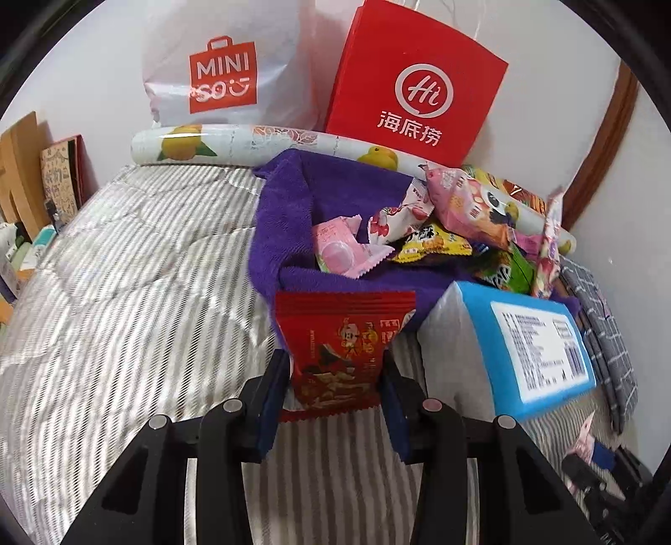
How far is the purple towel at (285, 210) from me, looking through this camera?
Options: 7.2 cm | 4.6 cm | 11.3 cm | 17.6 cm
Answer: 17.6 cm
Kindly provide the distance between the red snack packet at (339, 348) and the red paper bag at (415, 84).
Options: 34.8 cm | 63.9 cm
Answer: 34.8 cm
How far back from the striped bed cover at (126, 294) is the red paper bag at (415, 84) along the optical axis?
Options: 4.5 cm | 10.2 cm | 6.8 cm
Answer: 10.2 cm
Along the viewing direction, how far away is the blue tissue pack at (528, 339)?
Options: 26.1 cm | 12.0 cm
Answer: 12.0 cm
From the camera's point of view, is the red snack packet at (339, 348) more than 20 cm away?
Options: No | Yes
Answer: No
